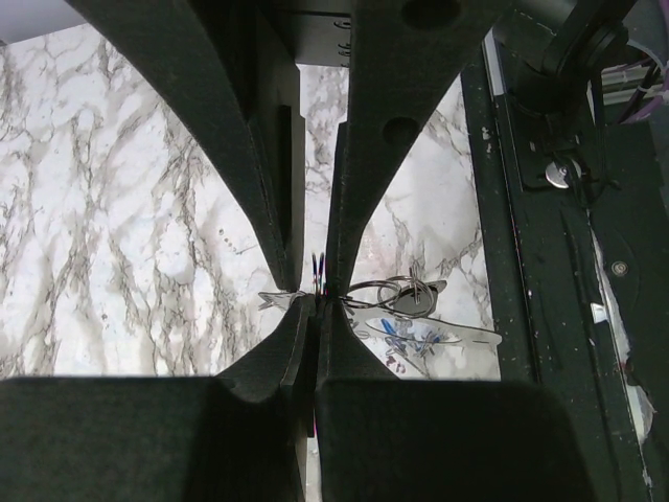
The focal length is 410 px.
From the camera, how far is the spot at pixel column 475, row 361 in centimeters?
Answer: 35.5
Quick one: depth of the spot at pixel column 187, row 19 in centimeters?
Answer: 6.1
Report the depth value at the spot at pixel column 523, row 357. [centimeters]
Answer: 35.0
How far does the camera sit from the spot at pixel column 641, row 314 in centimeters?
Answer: 33.1
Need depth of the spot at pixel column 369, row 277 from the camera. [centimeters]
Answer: 40.0
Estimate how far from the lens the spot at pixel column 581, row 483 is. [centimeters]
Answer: 2.9
